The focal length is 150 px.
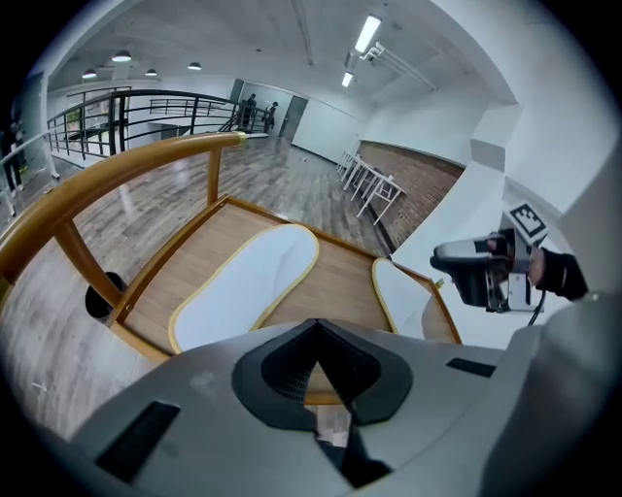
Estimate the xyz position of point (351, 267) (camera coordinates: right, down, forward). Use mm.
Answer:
(77, 39, 300)

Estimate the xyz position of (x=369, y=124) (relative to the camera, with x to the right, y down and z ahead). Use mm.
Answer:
(1960, -4403, 4127)

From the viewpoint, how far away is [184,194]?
3.684 feet

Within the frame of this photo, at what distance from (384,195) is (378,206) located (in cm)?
42.1

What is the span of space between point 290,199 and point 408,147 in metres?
2.25

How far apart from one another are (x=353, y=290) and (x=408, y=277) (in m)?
0.20

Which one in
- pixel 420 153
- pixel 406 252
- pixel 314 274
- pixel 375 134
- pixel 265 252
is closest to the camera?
pixel 265 252

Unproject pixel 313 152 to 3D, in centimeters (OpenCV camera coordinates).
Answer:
(-3.7, -369.6, 509.2)

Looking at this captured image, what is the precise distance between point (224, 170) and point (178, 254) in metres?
2.23

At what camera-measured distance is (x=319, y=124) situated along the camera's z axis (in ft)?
14.56

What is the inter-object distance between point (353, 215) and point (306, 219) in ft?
3.37

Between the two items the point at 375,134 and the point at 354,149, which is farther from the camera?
the point at 354,149

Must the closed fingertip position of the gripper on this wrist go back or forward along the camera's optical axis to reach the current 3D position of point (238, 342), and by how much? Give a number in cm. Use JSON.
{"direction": "back", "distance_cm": 3.8}

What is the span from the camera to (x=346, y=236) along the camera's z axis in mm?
1751

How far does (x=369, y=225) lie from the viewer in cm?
233.3

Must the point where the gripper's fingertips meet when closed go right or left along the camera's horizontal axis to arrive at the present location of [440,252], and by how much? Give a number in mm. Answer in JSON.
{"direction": "right", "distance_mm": 176}

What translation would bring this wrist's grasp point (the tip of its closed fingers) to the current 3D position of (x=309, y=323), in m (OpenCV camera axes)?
(-0.011, 0.001, -0.011)

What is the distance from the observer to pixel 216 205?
0.793 ft

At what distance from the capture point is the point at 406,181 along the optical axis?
2035 mm

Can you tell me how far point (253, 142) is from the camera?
3.60 metres

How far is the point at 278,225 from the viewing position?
0.907 ft

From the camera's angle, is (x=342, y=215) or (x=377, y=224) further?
(x=377, y=224)

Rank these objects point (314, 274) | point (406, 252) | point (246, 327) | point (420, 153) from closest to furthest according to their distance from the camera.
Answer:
point (246, 327), point (314, 274), point (406, 252), point (420, 153)

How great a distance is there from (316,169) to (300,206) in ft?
7.88

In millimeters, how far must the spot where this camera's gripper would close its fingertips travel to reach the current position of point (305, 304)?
96

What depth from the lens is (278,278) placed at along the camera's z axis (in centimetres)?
20.0
